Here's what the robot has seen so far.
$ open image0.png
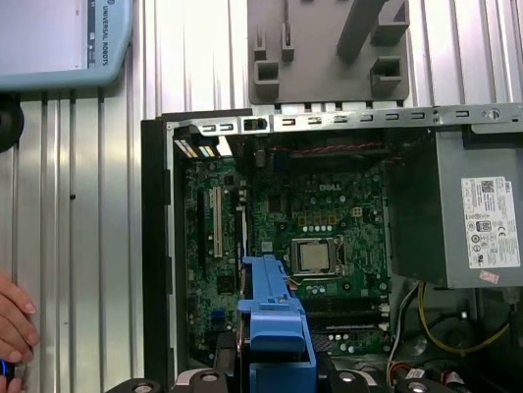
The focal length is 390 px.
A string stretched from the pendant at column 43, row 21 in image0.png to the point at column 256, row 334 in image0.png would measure fifty-five centimetres.
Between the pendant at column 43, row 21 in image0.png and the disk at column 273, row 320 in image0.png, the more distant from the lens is the pendant.
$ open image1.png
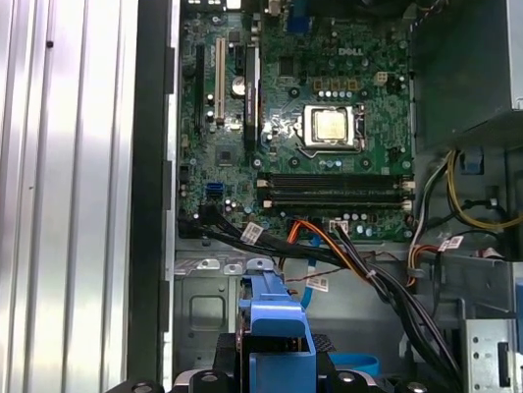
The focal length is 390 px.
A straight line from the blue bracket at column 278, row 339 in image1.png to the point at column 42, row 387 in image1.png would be thirty-nine centimetres long.
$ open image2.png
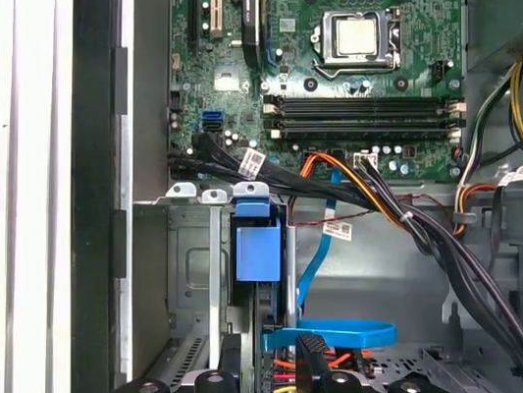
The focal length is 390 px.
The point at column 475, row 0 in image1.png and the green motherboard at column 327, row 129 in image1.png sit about seventeen centimetres from each other.
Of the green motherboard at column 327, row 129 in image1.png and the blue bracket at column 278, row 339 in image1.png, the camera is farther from the green motherboard.
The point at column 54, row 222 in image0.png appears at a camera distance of fifty-one centimetres.
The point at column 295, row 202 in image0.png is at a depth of forty-nine centimetres.
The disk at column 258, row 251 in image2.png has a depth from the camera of nineteen centimetres.
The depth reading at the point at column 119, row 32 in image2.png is eighteen centimetres.
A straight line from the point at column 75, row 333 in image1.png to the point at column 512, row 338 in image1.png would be thirty-nine centimetres long.
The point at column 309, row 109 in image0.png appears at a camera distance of fifty-three centimetres.
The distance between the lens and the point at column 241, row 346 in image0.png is fourteen centimetres.
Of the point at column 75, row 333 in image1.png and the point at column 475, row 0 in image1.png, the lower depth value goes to the point at column 475, row 0 in image1.png.
